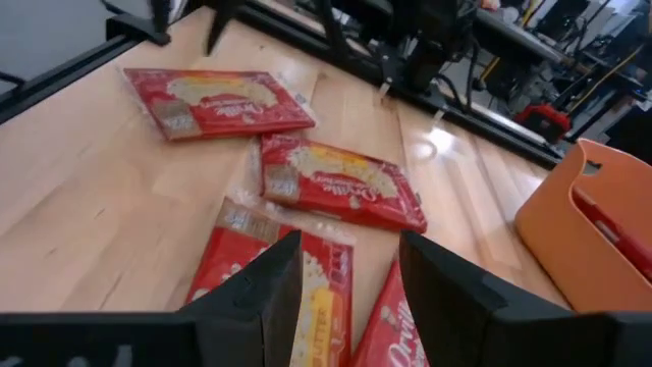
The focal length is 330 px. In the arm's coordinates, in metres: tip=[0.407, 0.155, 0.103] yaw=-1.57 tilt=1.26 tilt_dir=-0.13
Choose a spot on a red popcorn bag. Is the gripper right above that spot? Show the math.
Red popcorn bag: at (322, 178)
Spot straight below the gripper: below the image
Offset right in the image ≈ 0.027 m
Offset up in the image ≈ 0.155 m
Image right, in the arm's axes = (cos(yaw), sin(yaw)) = (cos(-1.57), sin(-1.57)) = (0.001, -1.000)
Image up, in the arm's axes = (-sin(yaw), cos(yaw)) = (1.000, 0.001)
Move = offset right · image right + offset up · image up = 0.027 · (0.001, -1.000) + 0.155 · (1.000, 0.001) = (0.155, -0.027) m
Goal = tip + move = (0.407, 0.155) + (0.155, -0.027) = (0.562, 0.128) m
Length of the move = √(0.155² + (-0.027)²) = 0.157 m
Lined up (within 0.02 m)? 0.157 ≥ 0.02, so no
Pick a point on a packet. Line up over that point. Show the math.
Packet: at (246, 230)
Spot straight below the gripper: below the image
Offset right in the image ≈ -0.026 m
Offset up in the image ≈ 0.078 m
Image right, in the arm's axes = (cos(yaw), sin(yaw)) = (cos(-1.57), sin(-1.57)) = (0.001, -1.000)
Image up, in the arm's axes = (-sin(yaw), cos(yaw)) = (1.000, 0.001)
Move = offset right · image right + offset up · image up = -0.026 · (0.001, -1.000) + 0.078 · (1.000, 0.001) = (0.078, 0.026) m
Goal = tip + move = (0.407, 0.155) + (0.078, 0.026) = (0.485, 0.181) m
Length of the move = √(0.078² + 0.026²) = 0.082 m
Lined up before the move (within 0.02 m)? 0.082 ≥ 0.02, so no
